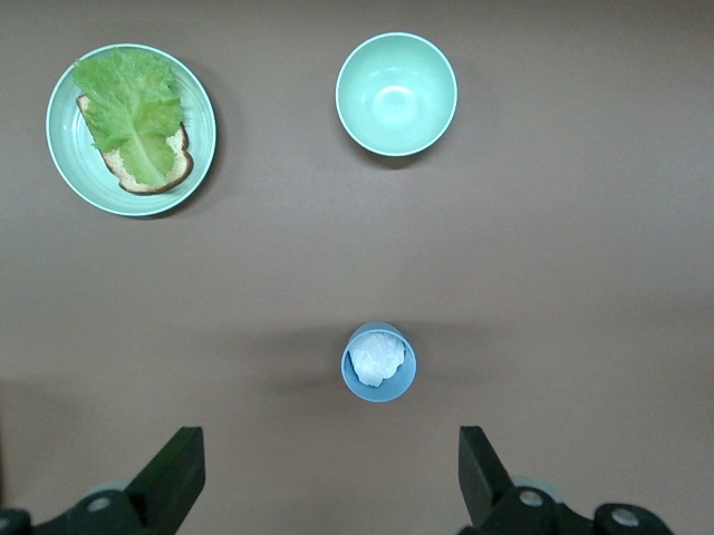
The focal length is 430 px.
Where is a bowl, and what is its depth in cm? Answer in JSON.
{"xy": [395, 94], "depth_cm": 51.7}
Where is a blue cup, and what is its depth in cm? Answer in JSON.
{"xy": [393, 387], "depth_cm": 48.3}
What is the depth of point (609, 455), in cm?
57.1
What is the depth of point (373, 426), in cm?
56.6
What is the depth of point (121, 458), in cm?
56.9
